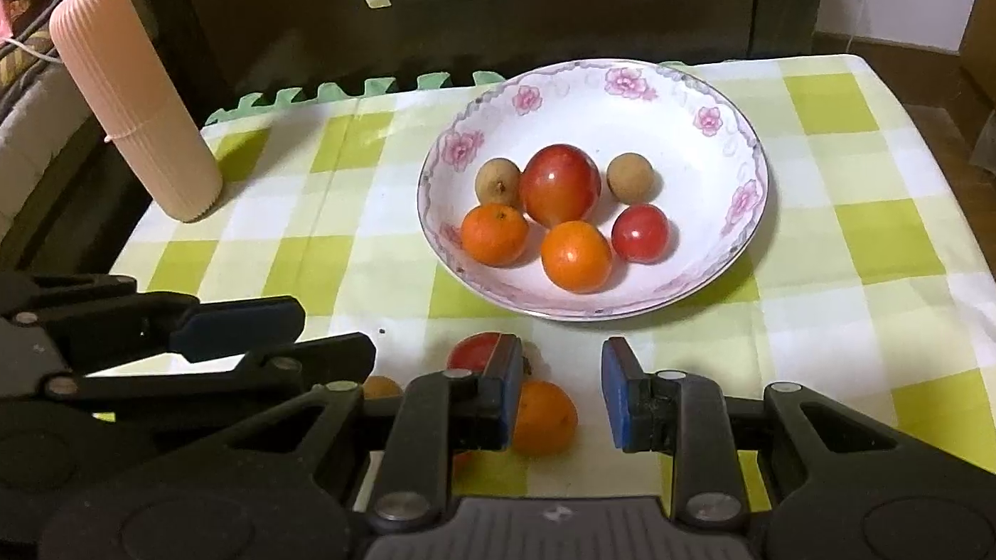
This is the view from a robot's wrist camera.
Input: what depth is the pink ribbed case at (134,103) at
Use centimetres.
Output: 24.7 cm
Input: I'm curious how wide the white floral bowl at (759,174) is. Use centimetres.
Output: 18.2 cm
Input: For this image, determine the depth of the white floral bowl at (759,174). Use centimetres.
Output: 25.6 cm
